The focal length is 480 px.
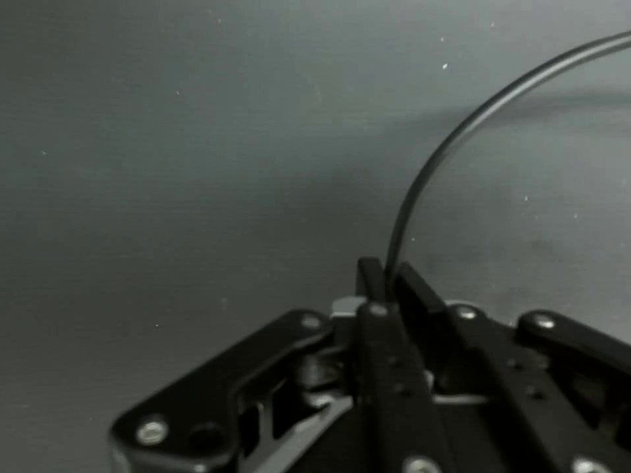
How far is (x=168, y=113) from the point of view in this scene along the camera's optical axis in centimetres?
27.6

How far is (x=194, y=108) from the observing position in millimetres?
273

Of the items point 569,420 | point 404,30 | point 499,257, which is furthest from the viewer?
point 499,257

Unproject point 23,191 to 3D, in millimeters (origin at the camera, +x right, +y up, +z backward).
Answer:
(-186, 29, -304)

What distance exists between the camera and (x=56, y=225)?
0.310 m

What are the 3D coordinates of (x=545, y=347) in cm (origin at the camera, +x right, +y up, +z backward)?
(5.4, -2.6, -11.5)

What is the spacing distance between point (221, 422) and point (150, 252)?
0.796ft

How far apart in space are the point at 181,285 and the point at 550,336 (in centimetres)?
24.8

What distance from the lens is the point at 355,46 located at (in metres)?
0.253

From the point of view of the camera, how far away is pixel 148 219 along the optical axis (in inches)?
11.91

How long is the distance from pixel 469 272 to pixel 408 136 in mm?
92

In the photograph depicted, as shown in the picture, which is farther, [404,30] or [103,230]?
[103,230]

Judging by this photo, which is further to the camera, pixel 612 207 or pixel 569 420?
pixel 612 207

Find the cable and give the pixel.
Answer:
(477,118)

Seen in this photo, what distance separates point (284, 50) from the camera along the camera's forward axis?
0.257 metres

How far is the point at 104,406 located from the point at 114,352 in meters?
0.054

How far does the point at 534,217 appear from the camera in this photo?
27.8 cm

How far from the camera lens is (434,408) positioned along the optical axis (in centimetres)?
8.5
